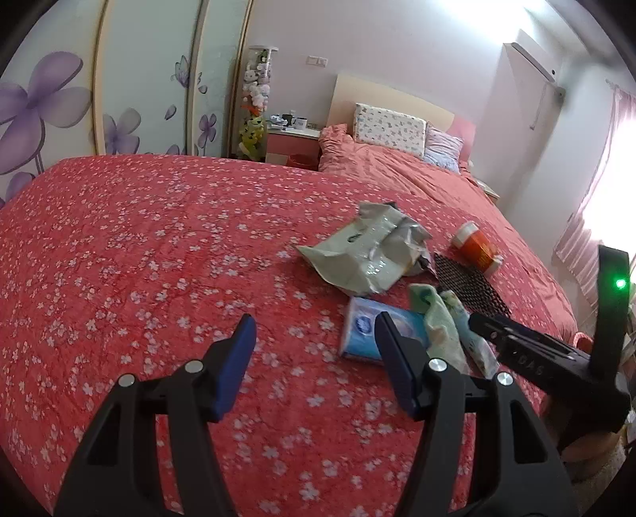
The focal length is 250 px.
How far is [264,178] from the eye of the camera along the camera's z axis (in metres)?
0.383

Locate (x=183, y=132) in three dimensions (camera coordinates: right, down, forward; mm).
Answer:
(-811, -780, 1181)

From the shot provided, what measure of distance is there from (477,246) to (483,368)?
18.3cm

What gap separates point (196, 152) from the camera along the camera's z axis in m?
1.411

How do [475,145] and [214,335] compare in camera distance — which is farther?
[475,145]

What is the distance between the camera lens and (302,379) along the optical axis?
0.522ft

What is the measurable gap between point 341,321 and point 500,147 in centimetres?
303.8

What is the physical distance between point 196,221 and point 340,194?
0.227 m

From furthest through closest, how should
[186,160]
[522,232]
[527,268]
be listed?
[522,232] → [527,268] → [186,160]

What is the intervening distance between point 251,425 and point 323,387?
0.188 ft

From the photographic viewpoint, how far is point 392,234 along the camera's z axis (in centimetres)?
24.0

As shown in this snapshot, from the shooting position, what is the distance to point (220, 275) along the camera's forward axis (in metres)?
0.212

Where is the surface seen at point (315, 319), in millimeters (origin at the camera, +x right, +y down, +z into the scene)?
(-1, 50, 202)

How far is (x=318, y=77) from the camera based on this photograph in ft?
5.537

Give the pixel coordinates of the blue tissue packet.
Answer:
[372, 334]

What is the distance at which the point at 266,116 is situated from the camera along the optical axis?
6.104ft

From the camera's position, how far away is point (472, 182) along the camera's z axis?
1.823 meters

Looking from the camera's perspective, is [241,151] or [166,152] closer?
[166,152]
